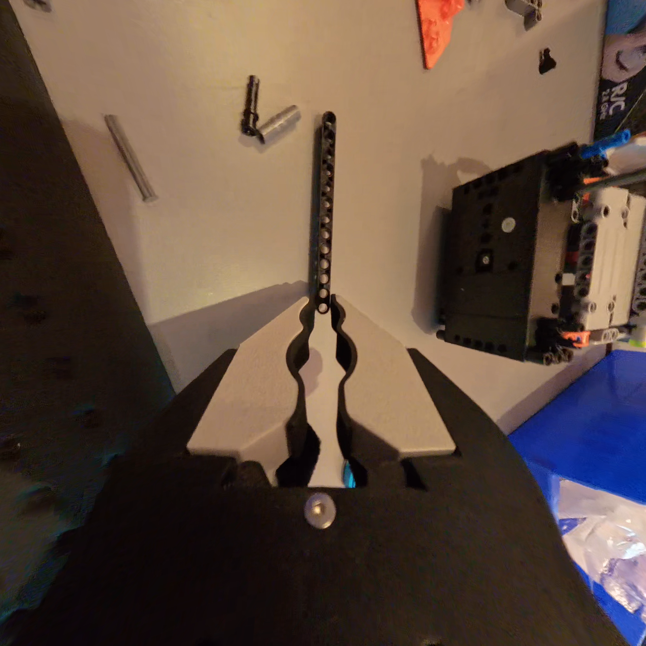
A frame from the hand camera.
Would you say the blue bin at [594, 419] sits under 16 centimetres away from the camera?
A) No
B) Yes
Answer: A
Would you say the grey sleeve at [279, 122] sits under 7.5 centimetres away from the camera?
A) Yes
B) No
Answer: B
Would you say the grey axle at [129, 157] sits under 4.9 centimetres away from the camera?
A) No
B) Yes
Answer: A
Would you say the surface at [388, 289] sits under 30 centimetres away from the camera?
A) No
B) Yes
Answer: B
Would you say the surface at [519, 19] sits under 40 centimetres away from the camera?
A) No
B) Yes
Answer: B
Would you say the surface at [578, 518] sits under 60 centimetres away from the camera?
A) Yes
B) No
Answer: A
